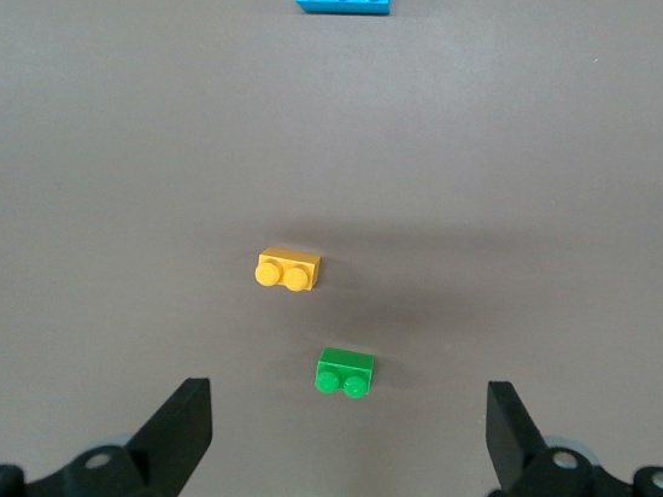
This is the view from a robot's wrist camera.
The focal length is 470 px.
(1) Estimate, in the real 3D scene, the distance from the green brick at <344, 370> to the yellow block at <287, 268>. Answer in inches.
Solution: approx 5.3 in
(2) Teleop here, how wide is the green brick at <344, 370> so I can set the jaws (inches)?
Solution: Around 1.7 in across.
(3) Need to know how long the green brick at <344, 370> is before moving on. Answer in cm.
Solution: About 6.3 cm, I think.
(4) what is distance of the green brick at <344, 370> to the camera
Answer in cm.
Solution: 52.9 cm, roughly.
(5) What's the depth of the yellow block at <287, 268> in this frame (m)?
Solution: Close to 0.511 m.
